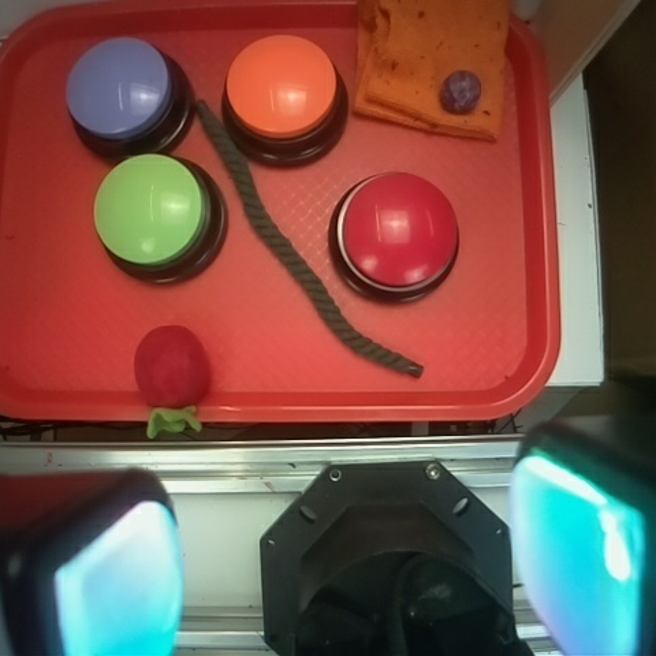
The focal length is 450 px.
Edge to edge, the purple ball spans 2.6 centimeters.
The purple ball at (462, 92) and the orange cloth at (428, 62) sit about 3.5 centimeters from each other.
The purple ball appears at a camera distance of 28.9 centimeters.
